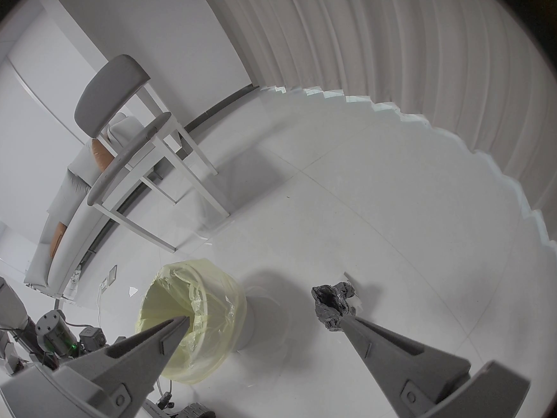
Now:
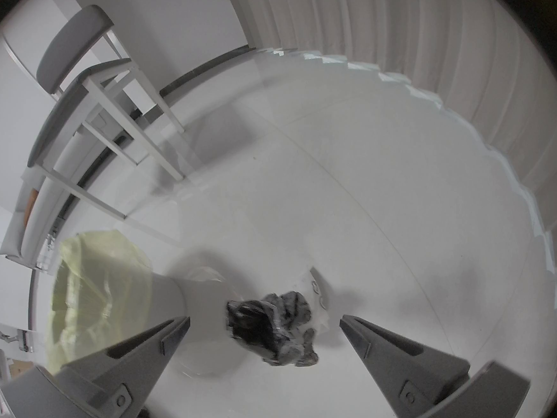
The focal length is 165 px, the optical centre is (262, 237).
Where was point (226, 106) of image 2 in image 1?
[251, 150]
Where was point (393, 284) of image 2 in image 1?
[401, 276]
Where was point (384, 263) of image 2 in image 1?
[392, 263]
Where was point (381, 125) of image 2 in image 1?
[380, 157]
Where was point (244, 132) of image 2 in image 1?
[274, 175]
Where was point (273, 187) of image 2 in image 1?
[307, 219]
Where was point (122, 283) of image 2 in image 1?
[231, 292]
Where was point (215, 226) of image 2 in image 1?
[267, 251]
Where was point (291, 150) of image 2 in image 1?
[315, 189]
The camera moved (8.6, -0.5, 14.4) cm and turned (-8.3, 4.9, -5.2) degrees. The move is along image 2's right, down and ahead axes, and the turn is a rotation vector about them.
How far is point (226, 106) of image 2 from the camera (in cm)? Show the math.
In image 1: (251, 150)
Lens distortion: too large to triangulate
Depth ≈ 65.6 cm
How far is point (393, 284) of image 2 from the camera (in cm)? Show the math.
In image 1: (401, 276)
Lens distortion: too large to triangulate
Depth ≈ 24.4 cm
